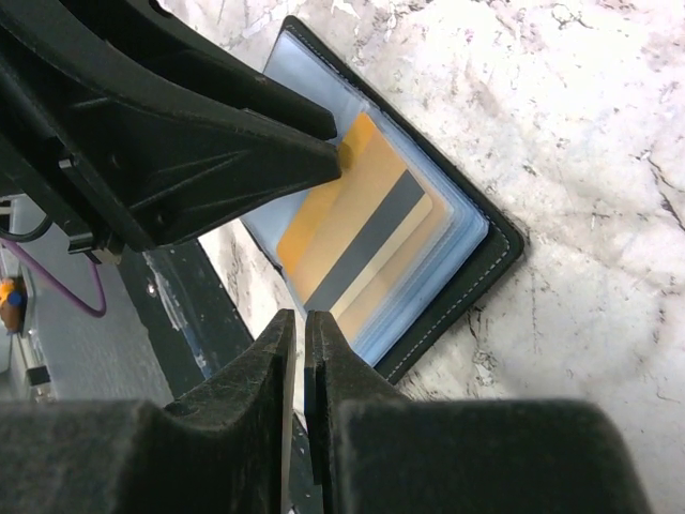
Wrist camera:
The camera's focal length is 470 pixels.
Answer this for the image: the point at (380,64) closer to the camera than the point at (256,44)?
Options: No | Yes
Answer:
Yes
Tell me the distance between the point at (332,251) and the point at (256,44).
Options: 126 millimetres | 90 millimetres
Answer:
126 millimetres
Give me the range from the camera to the point at (332,251).
Options: 98 millimetres | 851 millimetres | 202 millimetres | 414 millimetres
Answer:
202 millimetres
